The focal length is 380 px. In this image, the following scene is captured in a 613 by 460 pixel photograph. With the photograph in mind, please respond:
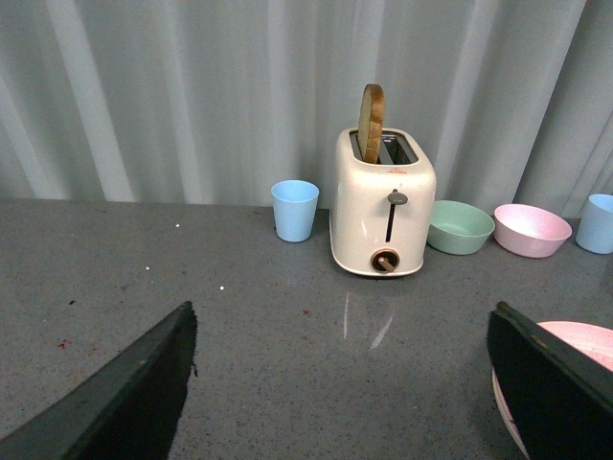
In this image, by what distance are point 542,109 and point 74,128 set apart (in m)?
0.81

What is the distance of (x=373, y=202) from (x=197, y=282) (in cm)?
26.8

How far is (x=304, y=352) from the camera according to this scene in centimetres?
44.1

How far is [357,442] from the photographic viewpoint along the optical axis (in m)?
0.35

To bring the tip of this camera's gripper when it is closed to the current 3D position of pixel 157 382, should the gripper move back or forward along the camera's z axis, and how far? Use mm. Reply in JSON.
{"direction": "back", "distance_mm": 25}

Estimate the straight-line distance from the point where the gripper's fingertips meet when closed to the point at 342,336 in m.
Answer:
0.38

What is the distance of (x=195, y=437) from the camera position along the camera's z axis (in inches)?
13.83

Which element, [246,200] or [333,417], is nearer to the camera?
[333,417]

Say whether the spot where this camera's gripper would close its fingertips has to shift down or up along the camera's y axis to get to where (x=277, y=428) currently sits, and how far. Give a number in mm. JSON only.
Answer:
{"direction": "down", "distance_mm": 162}

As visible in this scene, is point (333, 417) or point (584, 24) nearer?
point (333, 417)

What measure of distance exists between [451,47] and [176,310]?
2.088 feet

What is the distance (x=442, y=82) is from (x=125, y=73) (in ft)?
1.73

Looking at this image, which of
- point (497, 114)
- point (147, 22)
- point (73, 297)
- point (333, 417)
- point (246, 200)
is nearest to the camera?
point (333, 417)

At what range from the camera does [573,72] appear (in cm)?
59.8

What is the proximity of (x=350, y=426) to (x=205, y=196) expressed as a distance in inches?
20.24

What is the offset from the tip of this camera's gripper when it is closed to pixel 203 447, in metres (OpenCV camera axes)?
(-0.102, 0.171, 0.243)

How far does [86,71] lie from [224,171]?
271 mm

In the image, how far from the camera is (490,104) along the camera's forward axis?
2.105ft

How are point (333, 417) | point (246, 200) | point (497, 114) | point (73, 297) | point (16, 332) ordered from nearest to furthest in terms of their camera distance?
point (333, 417) → point (16, 332) → point (73, 297) → point (497, 114) → point (246, 200)

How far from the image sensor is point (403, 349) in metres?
0.45

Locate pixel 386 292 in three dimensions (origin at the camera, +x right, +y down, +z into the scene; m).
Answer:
(0.113, 0.080, 0.536)

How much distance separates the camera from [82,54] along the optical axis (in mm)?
589

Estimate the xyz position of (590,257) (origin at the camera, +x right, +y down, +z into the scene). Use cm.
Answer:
(47.1, 3.6, 62.7)

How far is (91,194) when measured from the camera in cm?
77.3

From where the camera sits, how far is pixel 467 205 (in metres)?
0.69

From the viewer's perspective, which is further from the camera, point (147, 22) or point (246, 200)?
point (246, 200)

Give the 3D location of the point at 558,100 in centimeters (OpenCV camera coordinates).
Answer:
(41.9, -22.4, 62.8)
